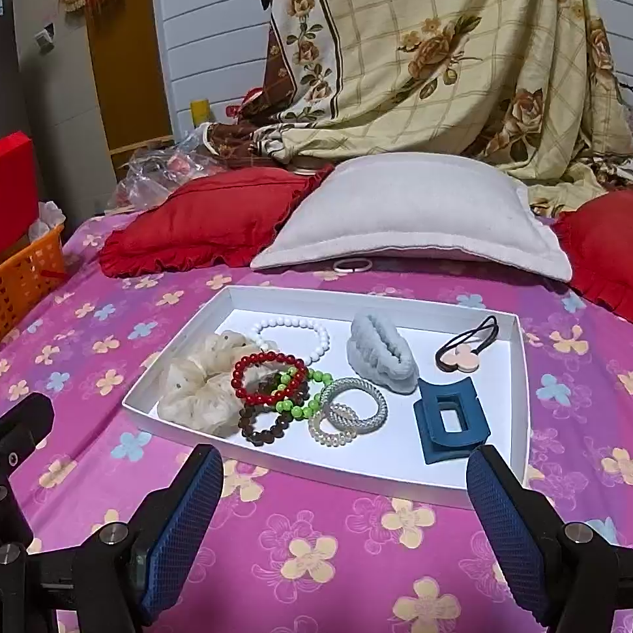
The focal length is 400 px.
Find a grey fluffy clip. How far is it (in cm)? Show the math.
Position in the image: (380, 356)
Edges: (372, 381), (395, 328)
Size in pixels = sqrt((395 - 372)^2 + (381 - 328)^2) = 58 px
Physical size: about 5.1 cm
Depth = focal length * physical size / size in pixels = 400 * 5.1 / 58 = 35.2 cm
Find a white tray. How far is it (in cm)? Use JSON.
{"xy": [380, 462], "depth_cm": 29.9}
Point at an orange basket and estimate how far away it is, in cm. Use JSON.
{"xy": [0, 294], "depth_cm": 46.3}
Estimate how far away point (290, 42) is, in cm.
82.9
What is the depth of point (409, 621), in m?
0.202
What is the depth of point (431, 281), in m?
0.508
